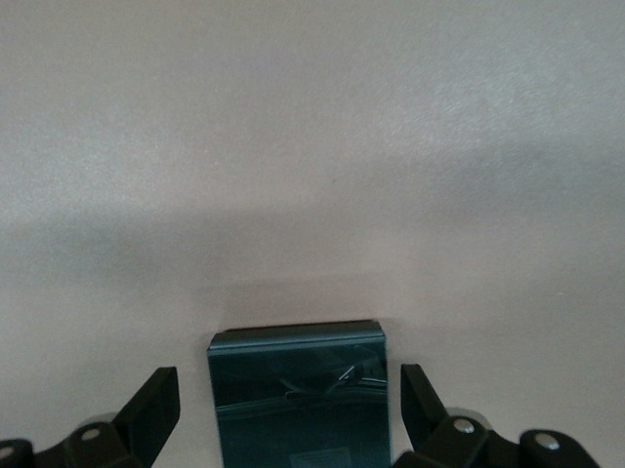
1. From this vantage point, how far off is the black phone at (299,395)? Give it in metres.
0.151 metres.
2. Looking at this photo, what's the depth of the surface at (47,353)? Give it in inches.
6.6 inches.
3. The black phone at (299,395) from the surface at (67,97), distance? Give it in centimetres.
15.2 centimetres.
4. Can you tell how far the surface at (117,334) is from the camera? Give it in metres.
0.166 metres.
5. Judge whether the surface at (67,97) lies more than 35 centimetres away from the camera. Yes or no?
No.
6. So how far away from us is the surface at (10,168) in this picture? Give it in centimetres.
15.4 centimetres.
